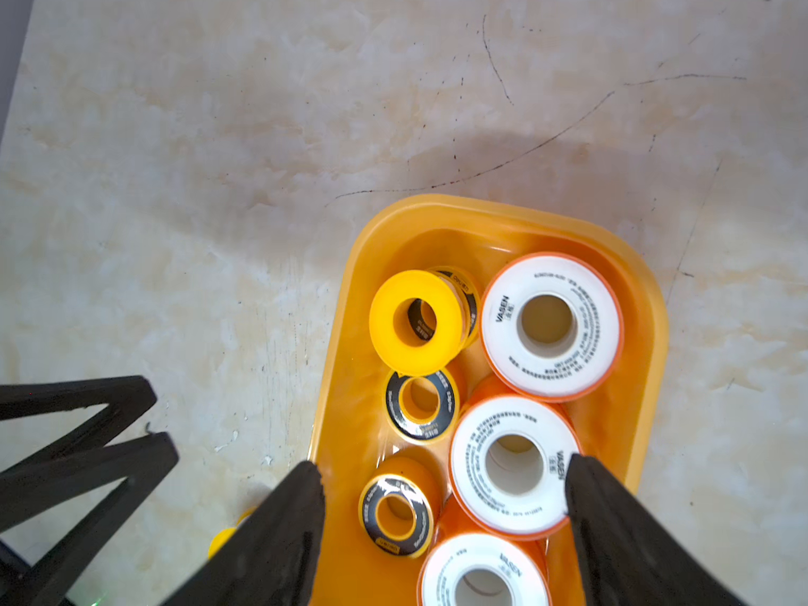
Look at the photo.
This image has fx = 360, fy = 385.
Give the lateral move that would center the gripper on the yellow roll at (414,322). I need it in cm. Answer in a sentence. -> Seen from the wrist camera, the yellow roll at (414,322) is offset from the fingertips by 2.2 centimetres to the left.
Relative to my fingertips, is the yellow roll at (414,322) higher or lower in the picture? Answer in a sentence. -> In the picture, the yellow roll at (414,322) appears higher than the fingertips.
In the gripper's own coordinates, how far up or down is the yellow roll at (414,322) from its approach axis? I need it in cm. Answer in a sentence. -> The up/down move of the end effector in its own frame that lines it up with the yellow roll at (414,322) is 3.8 centimetres down.
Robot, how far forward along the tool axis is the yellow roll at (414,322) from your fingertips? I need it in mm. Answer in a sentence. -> The yellow roll at (414,322) lies ahead of the gripper tips, along the gripper axis, by 129 millimetres.
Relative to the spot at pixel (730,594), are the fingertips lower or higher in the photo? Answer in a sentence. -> The fingertips are higher in the photo.
